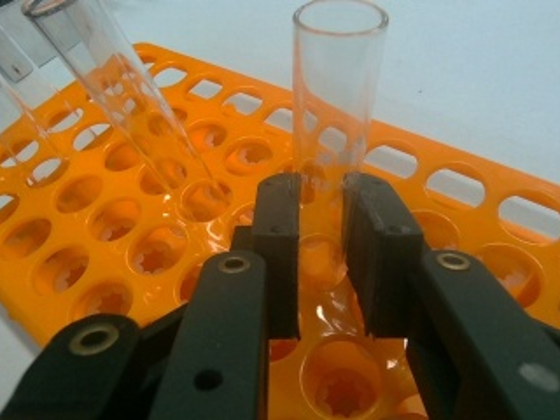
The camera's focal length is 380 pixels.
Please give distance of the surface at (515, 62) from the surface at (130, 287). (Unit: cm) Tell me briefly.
About 24.0 centimetres.

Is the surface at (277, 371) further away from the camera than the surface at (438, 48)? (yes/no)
No.

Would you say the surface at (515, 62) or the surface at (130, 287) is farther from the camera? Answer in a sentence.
That's the surface at (515, 62).

